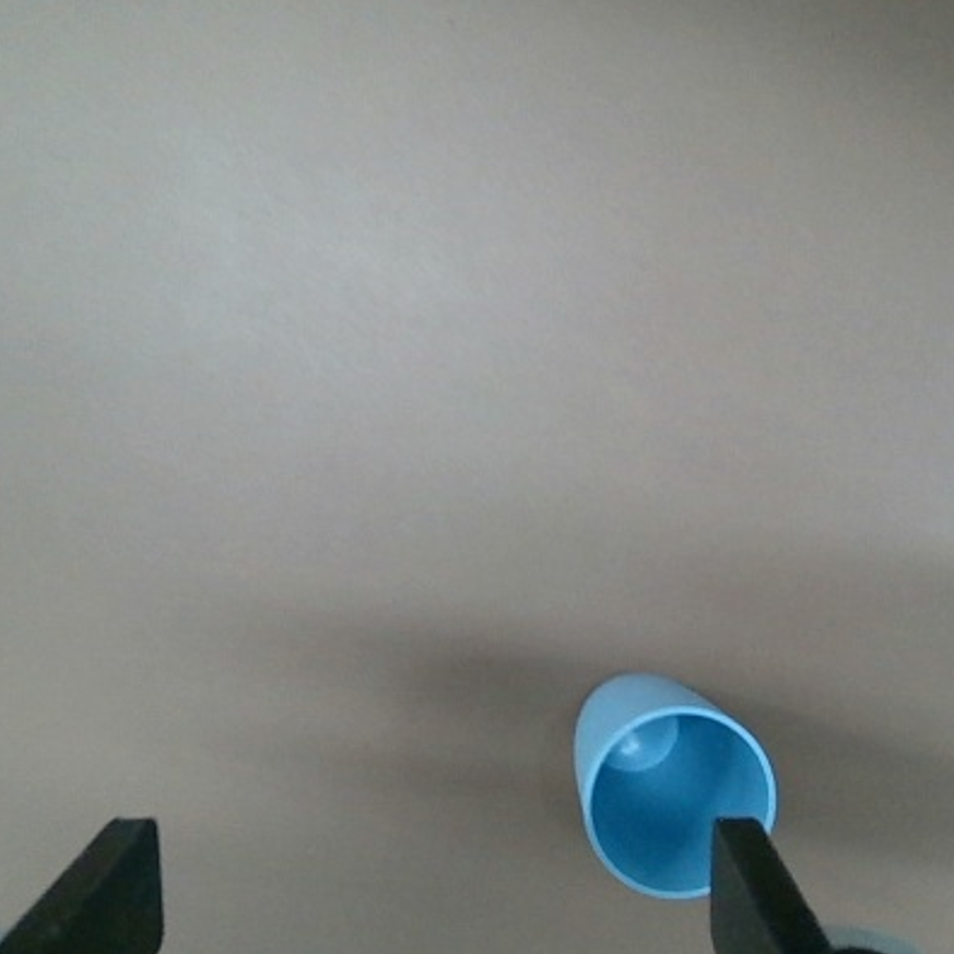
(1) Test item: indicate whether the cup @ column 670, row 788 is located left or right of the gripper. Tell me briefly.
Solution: To bring the tool in line with the cup @ column 670, row 788, nudge it right.
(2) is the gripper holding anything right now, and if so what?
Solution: nothing, it looks empty
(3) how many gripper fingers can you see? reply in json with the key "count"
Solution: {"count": 2}
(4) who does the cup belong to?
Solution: i can't tell who owns the cup from a photo.
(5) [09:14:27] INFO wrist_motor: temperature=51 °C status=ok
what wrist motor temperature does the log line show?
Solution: the log shows the wrist motor at 51 °c.
